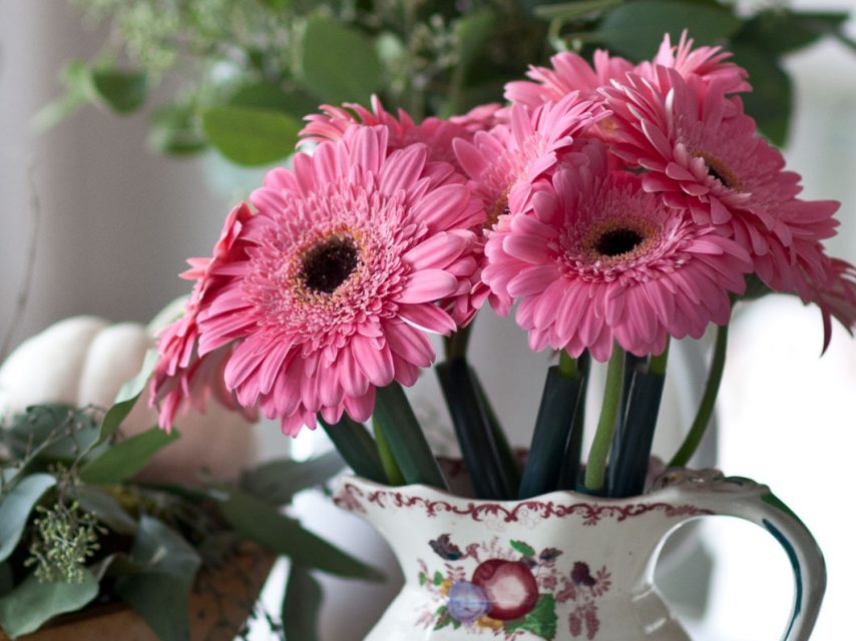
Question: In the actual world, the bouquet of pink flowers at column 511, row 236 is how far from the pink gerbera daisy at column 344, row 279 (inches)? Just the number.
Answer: 2.5

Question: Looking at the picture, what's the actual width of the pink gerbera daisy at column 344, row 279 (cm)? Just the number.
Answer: 10.0

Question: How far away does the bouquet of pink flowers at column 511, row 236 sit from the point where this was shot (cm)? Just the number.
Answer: 57.4

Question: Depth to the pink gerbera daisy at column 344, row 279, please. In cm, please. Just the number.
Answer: 60.4

